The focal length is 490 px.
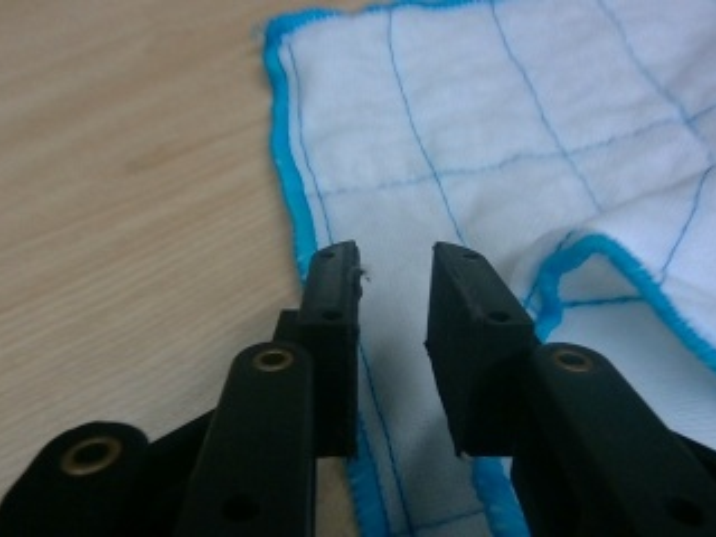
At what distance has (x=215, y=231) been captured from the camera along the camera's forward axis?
0.149m

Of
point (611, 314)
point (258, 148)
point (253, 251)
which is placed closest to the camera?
point (611, 314)

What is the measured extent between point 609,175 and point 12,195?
195mm

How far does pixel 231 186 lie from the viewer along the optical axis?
158mm

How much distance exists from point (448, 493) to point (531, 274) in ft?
0.195

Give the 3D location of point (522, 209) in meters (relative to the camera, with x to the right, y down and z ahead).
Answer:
(0.051, -0.018, 0.152)

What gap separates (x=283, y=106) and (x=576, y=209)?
0.105 m

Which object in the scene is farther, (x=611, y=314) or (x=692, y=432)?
(x=611, y=314)

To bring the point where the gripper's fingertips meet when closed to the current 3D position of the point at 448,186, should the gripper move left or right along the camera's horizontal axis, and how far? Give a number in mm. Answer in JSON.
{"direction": "right", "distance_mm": 22}

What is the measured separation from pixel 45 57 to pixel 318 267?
173 mm

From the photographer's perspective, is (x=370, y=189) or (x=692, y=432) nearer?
(x=692, y=432)

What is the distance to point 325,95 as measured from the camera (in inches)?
7.04

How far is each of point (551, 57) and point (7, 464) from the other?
0.717 ft

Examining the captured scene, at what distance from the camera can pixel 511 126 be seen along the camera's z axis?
0.170 m

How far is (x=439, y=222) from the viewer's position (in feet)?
0.492

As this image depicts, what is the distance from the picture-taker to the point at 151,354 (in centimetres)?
12.9

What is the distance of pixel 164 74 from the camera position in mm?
185

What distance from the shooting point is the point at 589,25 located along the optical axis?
0.198 metres

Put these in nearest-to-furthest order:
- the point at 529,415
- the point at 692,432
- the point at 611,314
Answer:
the point at 529,415 < the point at 692,432 < the point at 611,314

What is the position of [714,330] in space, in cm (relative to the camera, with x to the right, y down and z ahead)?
(9.1, 1.6, 12.5)

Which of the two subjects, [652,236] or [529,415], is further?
[652,236]

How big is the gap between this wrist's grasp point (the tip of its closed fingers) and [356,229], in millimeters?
41

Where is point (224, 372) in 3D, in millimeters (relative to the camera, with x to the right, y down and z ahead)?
(-35, 27, 127)

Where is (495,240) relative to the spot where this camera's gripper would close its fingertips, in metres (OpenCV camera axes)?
(0.034, -0.016, 0.033)

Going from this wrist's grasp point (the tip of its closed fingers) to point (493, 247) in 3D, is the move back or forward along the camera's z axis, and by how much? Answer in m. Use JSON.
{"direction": "forward", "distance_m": 0.031}

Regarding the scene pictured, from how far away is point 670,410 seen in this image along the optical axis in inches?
4.05
